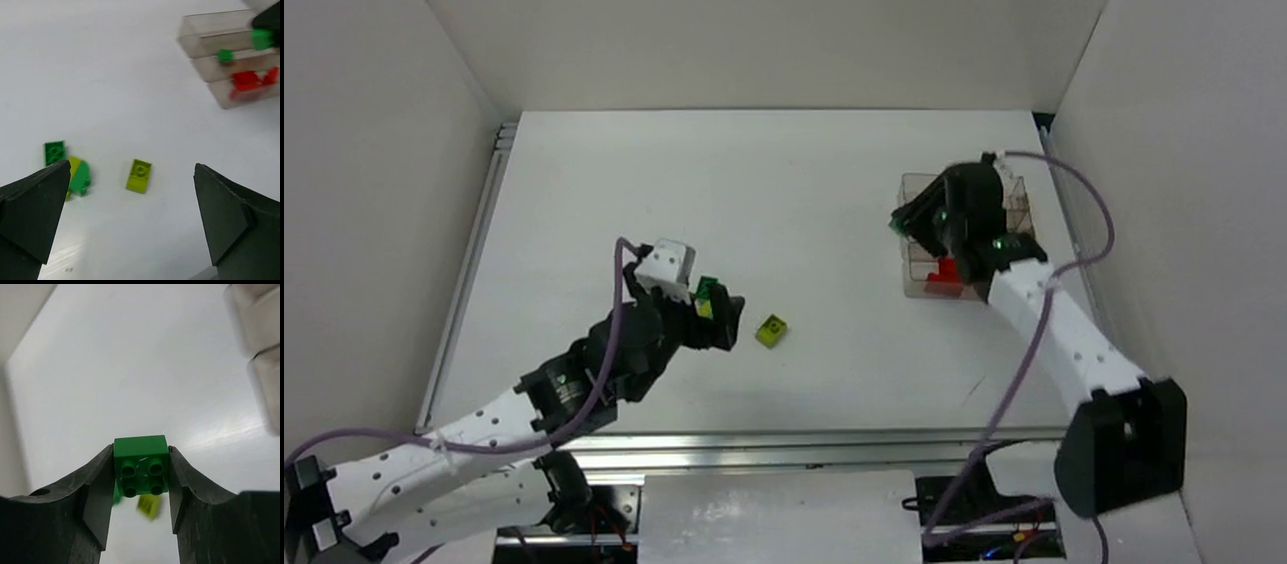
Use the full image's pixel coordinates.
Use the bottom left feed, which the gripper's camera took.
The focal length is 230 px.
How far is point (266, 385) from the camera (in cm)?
26.1
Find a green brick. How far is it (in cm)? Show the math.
Location: (141, 466)
Endpoints: (139, 437), (144, 494)
Apparent size = √((144 − 139)² + (494 − 437)²) = 57 px
True size ≈ 3.4 cm
Depth = focal length × true size / apparent size = 230 × 3.4 / 57 = 13.7 cm
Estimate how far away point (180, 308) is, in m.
0.32
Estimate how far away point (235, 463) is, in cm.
29.3
